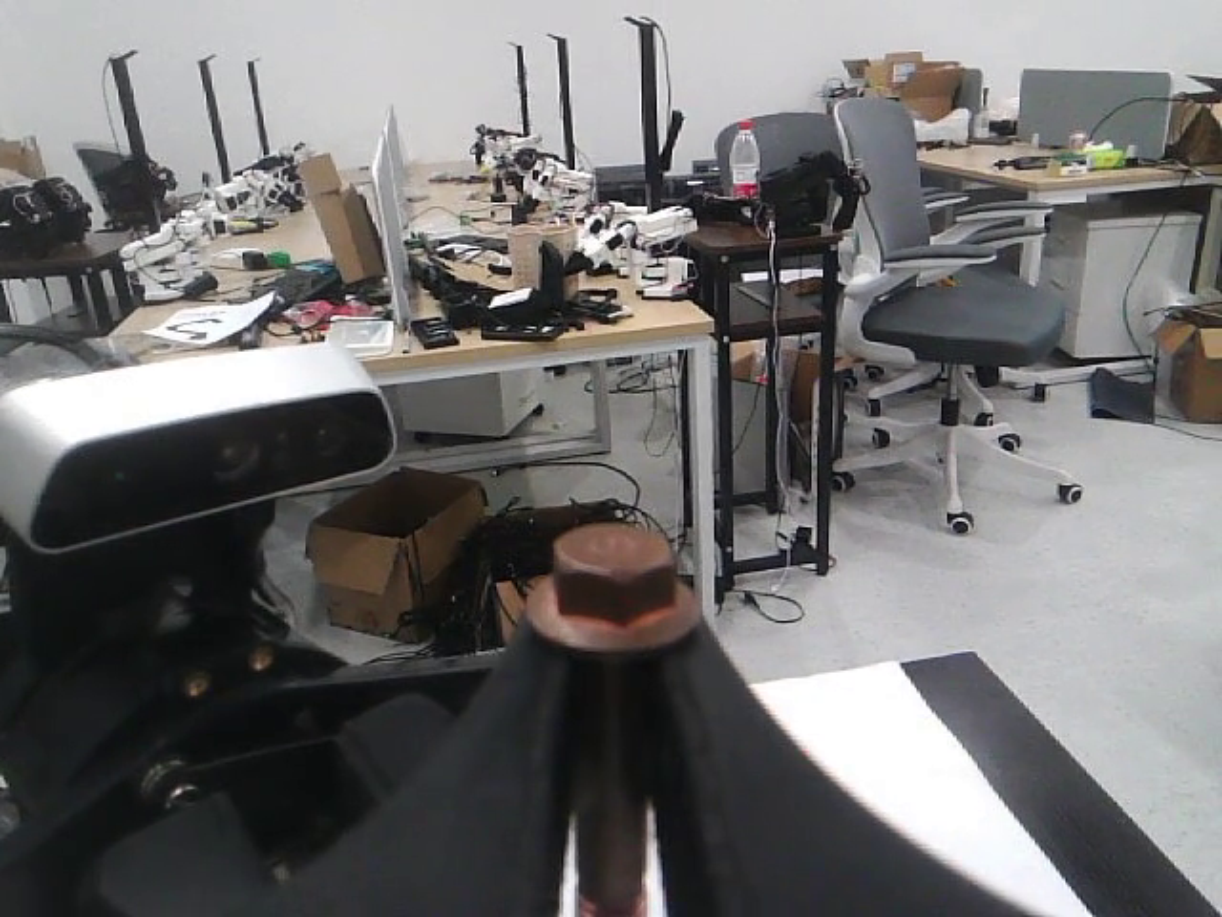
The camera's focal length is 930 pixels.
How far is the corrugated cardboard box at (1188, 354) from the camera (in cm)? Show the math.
Physical span ≈ 35.6 cm
Opposite edges: (1188, 312), (1188, 419)
Apparent span = 419 − 312 = 107 px
Distance = focal length × physical span / apparent span = 930 × 35.6 / 107 = 309.4 cm
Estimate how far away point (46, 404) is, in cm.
16.7
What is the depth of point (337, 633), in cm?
223.4
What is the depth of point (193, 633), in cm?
19.3
